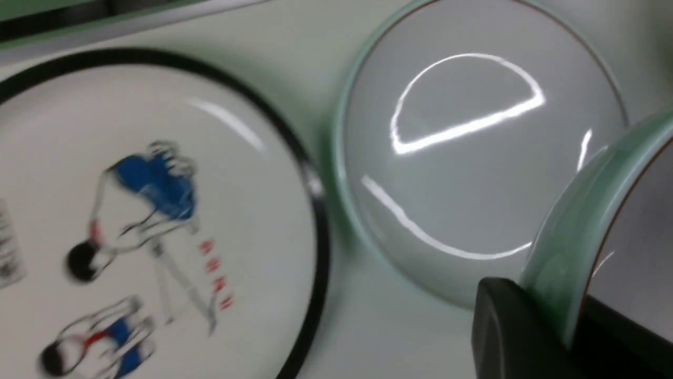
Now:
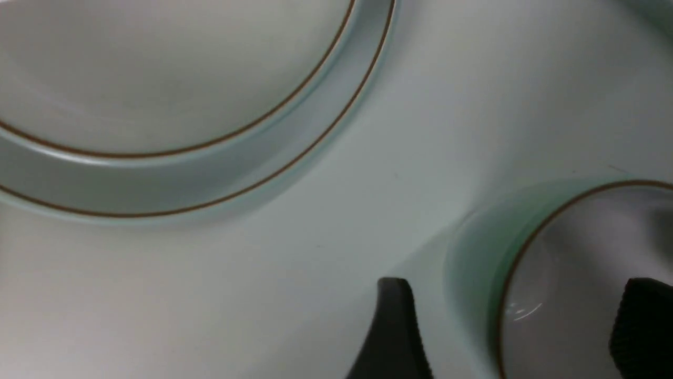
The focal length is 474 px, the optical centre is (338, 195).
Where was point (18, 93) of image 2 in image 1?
[409, 209]
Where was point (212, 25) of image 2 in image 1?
[521, 201]
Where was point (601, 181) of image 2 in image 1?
out of view
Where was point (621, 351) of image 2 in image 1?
on the gripper
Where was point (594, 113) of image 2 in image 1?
out of view
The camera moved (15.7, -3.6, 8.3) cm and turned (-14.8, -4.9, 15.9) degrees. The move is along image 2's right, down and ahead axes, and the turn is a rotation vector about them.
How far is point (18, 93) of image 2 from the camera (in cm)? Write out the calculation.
Same point in image 1: (409, 209)
Lens distortion: small
Without the rotation = (409, 209) rotated by (14.8, 4.9, -15.9) degrees = (437, 58)
Shift in x = 437 - 18 = 419 px
Pixels from centre = 437 - 338 = 99 px
Depth = (focal length * move right - pixels from centre * move ahead) / shift = (474 * 15.7 - 99 * 8.3) / 419 = (7441.8 - 821.7) / 419 = 6620.1 / 419 = 15.8 cm
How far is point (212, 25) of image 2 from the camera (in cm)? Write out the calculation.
Same point in image 1: (521, 201)
Lens distortion: small
Without the rotation = (521, 201) rotated by (14.8, 4.9, -15.9) degrees = (555, 14)
Shift in x = 555 - 212 = 343 px
Pixels from centre = 555 - 338 = 217 px
Depth = (focal length * move right - pixels from centre * move ahead) / shift = (474 * 15.7 - 217 * 8.3) / 343 = (7441.8 - 1801.1) / 343 = 5640.7 / 343 = 16.4 cm
